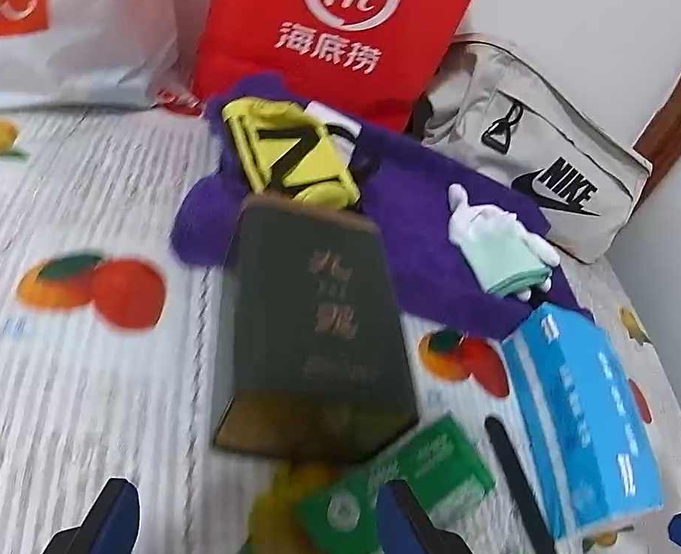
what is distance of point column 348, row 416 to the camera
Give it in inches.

It's roughly 6.8 inches from the lens.

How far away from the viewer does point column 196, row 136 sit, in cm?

Roughly 36.6 centimeters from the viewpoint.

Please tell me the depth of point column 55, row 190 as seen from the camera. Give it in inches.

10.2 inches, roughly.

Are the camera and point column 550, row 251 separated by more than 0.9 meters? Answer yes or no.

no

